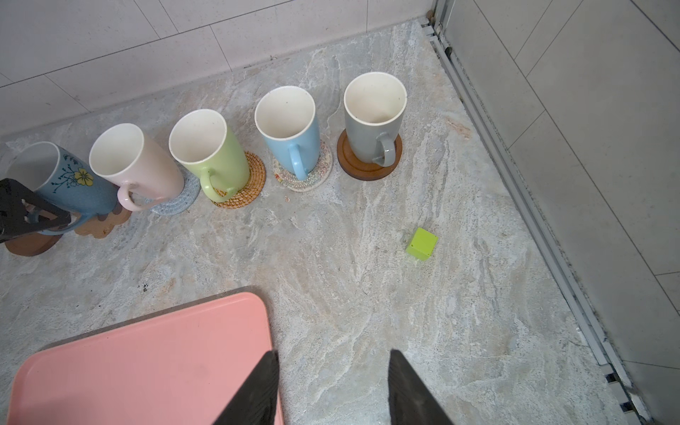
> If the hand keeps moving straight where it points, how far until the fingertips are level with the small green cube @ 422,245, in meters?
About 0.219 m.
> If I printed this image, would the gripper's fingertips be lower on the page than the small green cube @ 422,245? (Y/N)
Y.
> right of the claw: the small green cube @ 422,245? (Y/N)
Y.
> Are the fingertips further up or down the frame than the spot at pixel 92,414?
Up.
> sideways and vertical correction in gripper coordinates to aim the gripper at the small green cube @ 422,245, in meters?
Right: 0.125 m / down: 0.081 m.
